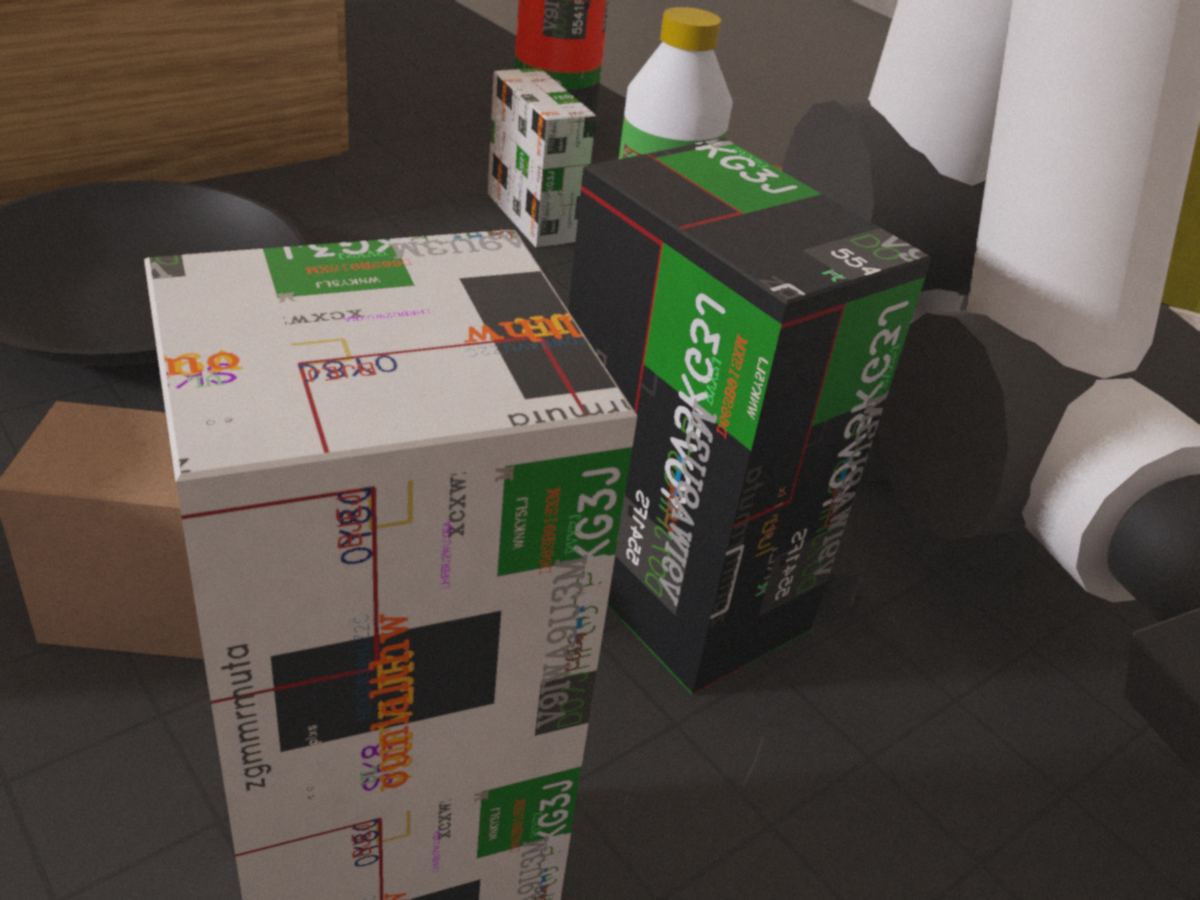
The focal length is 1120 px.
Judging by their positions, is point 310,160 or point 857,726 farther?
point 310,160

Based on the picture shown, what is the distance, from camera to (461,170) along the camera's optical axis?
2.393 feet

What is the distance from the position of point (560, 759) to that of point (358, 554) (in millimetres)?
82

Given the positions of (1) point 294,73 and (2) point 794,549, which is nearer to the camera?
(2) point 794,549

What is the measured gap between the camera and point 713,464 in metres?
0.351

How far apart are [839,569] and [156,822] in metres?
0.254

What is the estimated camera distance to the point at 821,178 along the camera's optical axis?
469mm

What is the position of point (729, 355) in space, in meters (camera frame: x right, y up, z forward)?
(0.038, 0.028, 0.329)

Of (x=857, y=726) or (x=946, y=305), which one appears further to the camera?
(x=946, y=305)

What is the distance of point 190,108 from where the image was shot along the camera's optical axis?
2.135ft

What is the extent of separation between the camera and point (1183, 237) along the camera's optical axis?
8.287 feet

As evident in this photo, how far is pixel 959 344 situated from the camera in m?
0.393

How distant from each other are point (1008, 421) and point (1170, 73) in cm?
11.7

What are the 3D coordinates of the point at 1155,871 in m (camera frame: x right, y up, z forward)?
(0.181, -0.137, 0.365)

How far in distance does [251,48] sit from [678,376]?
43.3 centimetres

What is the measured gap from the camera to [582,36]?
2.416 feet

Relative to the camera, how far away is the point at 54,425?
0.371 metres

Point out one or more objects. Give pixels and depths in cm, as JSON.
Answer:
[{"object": "bowl", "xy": [100, 261], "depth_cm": 58.4}]
